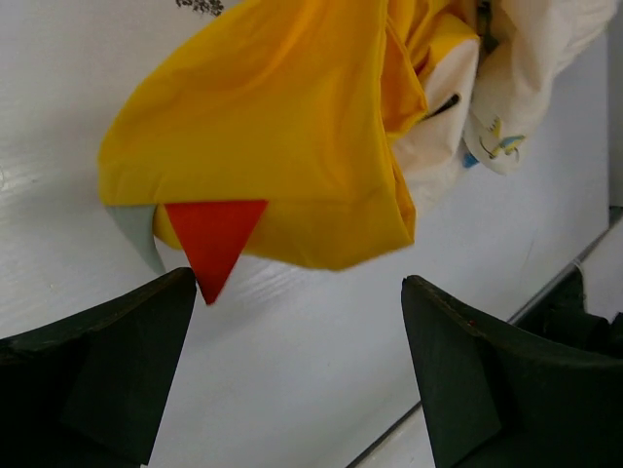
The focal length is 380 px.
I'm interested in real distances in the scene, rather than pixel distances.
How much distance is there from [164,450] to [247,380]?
67mm

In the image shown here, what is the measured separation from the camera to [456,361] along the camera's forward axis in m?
0.09

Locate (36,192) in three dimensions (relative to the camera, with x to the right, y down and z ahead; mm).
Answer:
(-138, -23, 190)

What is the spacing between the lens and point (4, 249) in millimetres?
186

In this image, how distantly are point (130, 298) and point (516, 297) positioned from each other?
0.48m

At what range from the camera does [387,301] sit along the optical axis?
0.34 meters

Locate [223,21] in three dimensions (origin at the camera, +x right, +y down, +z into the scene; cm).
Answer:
(-3.6, -8.7, 15.3)

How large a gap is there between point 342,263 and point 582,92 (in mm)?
529

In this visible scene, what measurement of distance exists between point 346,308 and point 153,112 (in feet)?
0.70

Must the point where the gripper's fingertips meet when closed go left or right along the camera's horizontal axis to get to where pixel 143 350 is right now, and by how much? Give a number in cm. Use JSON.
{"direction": "left", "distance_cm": 4.1}

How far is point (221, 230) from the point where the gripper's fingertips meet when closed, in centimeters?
3.5

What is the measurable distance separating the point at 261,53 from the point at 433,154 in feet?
0.36

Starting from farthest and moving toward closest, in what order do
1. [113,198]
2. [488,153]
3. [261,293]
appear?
[261,293] → [488,153] → [113,198]

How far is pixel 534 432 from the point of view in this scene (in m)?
0.06

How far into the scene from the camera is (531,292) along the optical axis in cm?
48.9

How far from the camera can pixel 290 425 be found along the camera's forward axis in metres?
0.30

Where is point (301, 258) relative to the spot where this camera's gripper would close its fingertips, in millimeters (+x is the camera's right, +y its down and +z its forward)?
(2, -8, 3)

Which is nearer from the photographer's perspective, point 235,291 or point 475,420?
point 475,420

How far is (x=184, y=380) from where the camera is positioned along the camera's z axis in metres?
0.25

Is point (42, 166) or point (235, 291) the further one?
point (235, 291)

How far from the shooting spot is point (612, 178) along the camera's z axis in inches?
24.33

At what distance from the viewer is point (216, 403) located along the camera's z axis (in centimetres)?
26.4

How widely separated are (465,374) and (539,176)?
0.46 metres

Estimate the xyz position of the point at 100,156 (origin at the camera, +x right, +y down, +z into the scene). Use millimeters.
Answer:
(-100, -39, 180)

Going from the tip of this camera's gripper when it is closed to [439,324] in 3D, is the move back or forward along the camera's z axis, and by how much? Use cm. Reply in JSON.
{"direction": "back", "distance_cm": 4.5}

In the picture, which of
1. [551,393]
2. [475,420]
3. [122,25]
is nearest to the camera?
[551,393]

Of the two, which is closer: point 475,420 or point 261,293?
point 475,420
